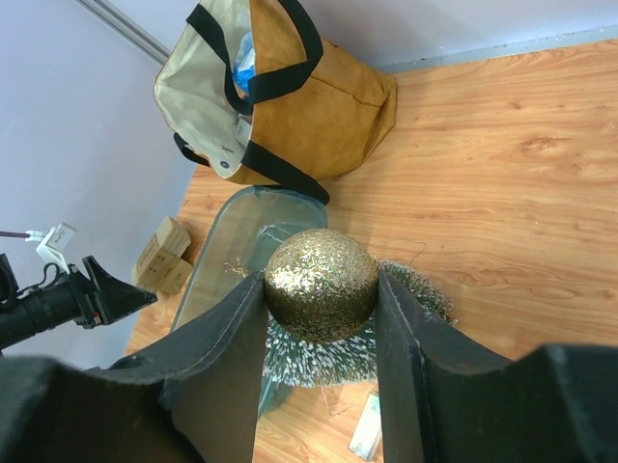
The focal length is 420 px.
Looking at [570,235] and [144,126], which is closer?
[570,235]

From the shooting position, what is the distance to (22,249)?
0.801m

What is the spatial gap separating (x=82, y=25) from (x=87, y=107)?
0.161m

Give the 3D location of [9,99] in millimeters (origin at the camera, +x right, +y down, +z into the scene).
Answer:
(-547, -241, 762)

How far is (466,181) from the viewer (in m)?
0.572

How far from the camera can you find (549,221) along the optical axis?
49.0 cm

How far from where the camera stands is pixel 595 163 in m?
0.481

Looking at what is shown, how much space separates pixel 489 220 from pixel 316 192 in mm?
248

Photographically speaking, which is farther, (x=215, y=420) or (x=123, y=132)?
(x=123, y=132)

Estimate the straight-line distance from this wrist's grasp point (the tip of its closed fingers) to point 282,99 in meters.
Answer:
0.435

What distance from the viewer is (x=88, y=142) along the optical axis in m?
0.867

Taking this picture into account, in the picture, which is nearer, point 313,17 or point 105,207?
point 313,17

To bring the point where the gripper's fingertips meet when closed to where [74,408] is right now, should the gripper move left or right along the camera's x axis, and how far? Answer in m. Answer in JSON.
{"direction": "left", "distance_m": 0.019}

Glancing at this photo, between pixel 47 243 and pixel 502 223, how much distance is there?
643mm

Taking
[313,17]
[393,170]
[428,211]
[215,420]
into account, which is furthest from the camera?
[313,17]

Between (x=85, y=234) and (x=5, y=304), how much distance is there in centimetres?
35.6

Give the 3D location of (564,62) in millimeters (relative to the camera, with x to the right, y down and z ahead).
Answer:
(347, -230, 547)

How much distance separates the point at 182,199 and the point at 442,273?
2.330ft

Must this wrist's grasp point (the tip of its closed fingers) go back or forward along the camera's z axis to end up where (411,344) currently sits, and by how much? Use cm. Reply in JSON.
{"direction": "back", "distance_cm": 7.0}

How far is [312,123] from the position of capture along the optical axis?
1.949 feet

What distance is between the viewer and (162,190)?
0.998 m

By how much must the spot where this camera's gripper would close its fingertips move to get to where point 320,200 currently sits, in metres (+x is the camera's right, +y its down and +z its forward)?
(0.020, -0.066, 0.494)

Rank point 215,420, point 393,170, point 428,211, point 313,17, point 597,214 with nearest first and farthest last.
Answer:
1. point 215,420
2. point 597,214
3. point 428,211
4. point 393,170
5. point 313,17

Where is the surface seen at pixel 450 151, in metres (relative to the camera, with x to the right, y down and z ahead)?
(0.209, -0.117, 0.603)

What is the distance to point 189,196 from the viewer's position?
975 millimetres

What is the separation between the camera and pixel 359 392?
558mm

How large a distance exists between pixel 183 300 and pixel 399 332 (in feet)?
2.230
